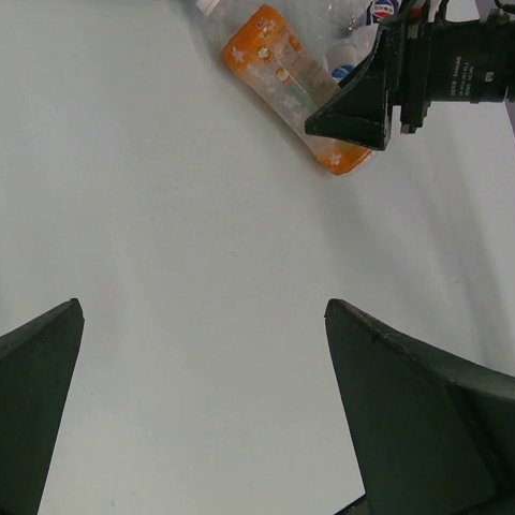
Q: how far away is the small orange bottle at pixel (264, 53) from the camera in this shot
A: 37.5 centimetres.
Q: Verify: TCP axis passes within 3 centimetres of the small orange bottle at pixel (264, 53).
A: Nope.
